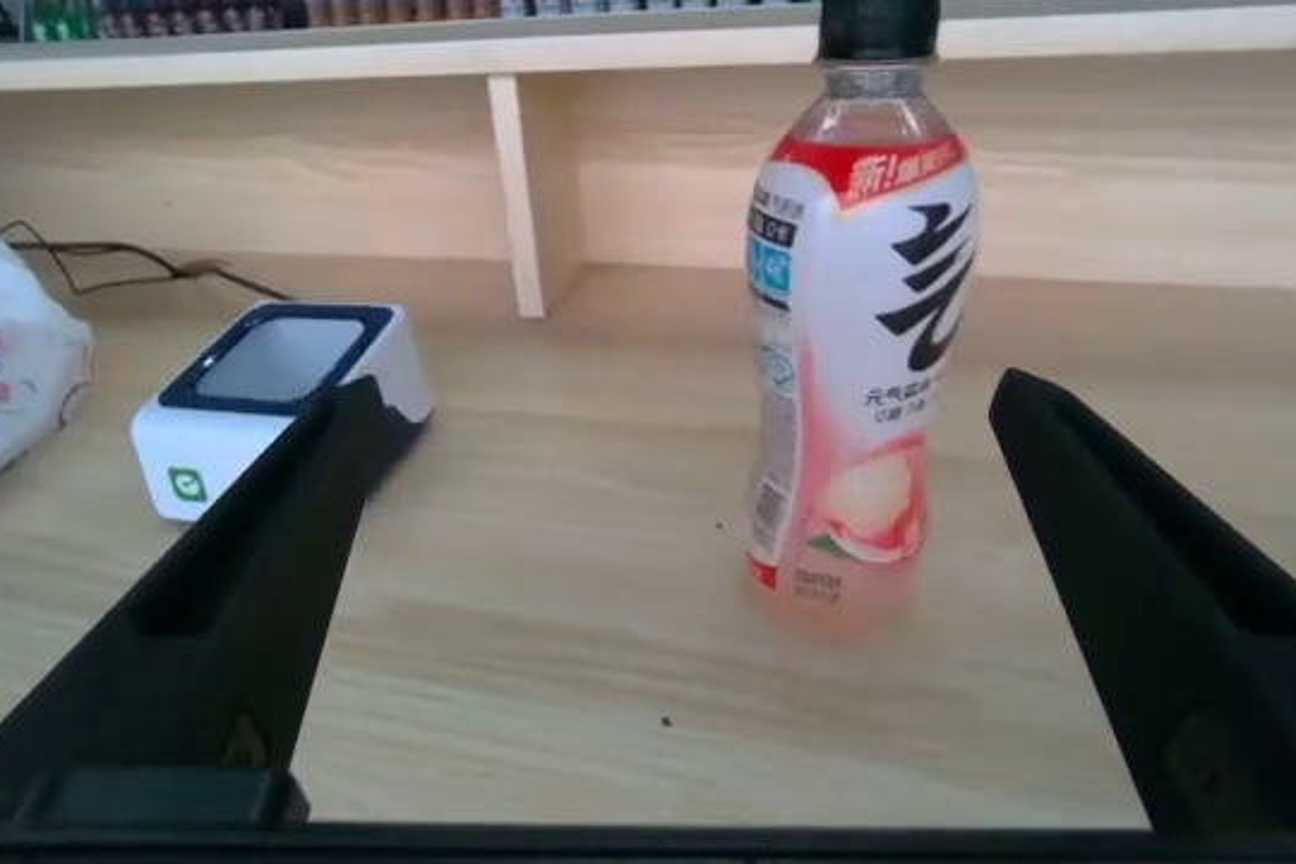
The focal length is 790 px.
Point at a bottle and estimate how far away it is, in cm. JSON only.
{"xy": [860, 224], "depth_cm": 20.7}
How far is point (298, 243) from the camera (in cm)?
69.7
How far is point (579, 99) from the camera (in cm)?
55.3
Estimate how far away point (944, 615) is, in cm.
30.7
